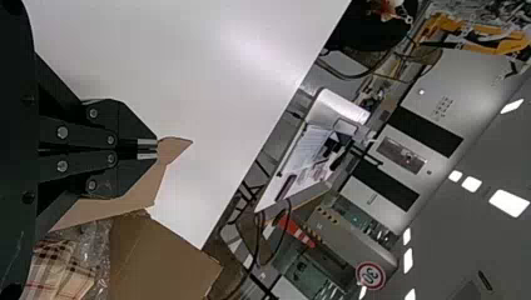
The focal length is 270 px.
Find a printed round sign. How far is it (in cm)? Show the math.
Location: (370, 271)
Edge pixels: (357, 276), (385, 276)
Size in the image = 385 - 357 = 28 px
Real size: about 42.6 cm
Distance from the camera = focal length * real size / size in the image = 270 * 42.6 / 28 = 410.8 cm
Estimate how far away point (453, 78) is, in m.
8.490
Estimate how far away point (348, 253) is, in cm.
763.6
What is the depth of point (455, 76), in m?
8.465
